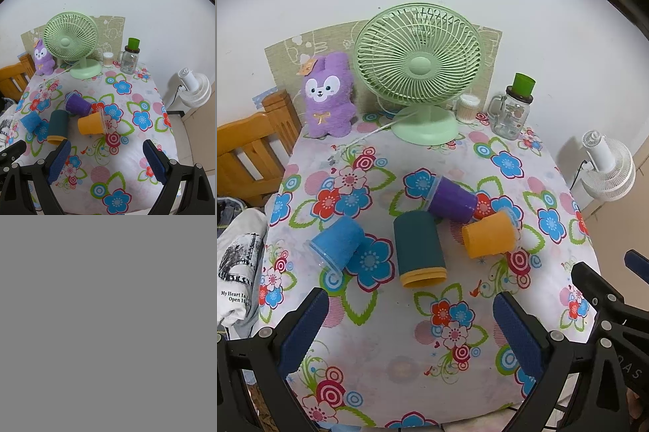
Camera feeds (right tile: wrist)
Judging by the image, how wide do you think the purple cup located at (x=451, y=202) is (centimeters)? approx. 7.3 centimeters
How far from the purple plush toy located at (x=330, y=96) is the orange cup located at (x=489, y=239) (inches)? approx. 17.7 inches
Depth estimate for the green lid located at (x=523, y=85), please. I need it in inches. approx. 12.9 inches
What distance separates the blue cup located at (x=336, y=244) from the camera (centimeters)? approx. 27.8 centimeters
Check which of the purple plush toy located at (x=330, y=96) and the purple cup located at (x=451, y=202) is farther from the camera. the purple plush toy
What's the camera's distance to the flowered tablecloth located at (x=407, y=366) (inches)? approx. 10.0 inches
